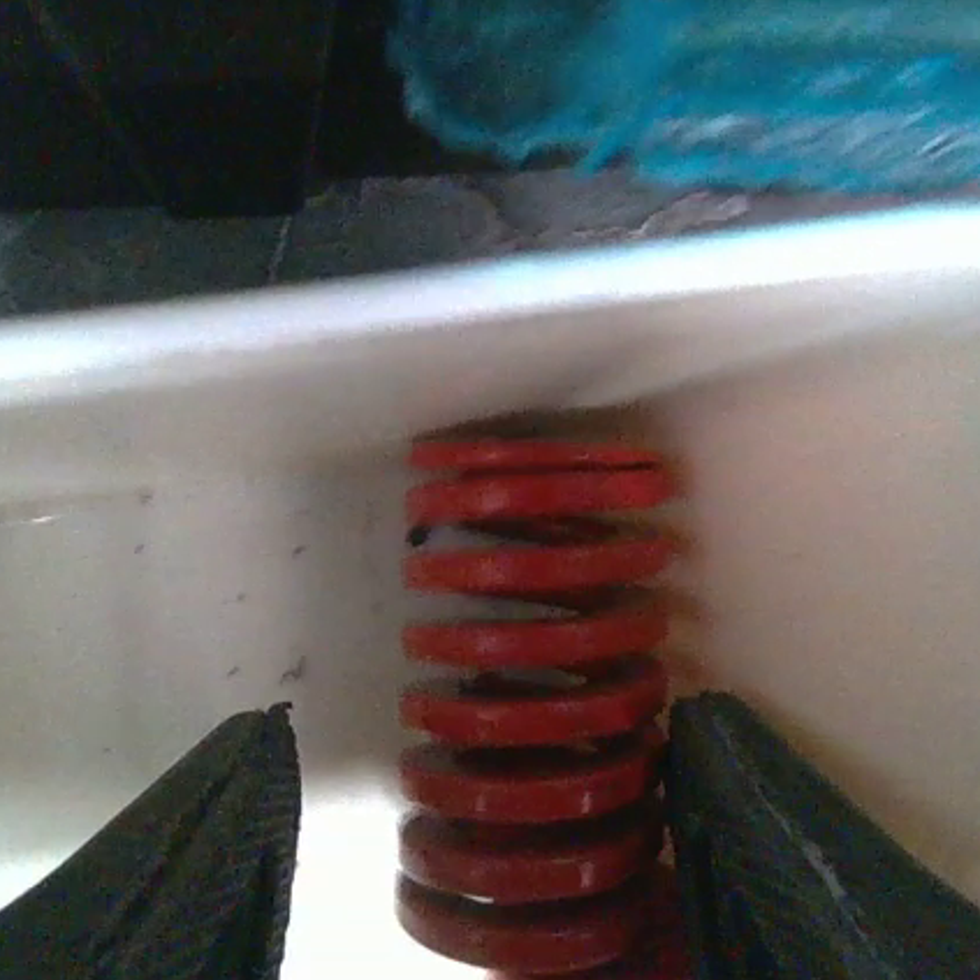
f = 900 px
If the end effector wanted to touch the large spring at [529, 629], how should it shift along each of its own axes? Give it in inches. 0.3 inches right, then 0.7 inches up, then 0.1 inches back
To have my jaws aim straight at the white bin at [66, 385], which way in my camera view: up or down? up
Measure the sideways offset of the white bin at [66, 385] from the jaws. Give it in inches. 0.8 inches left
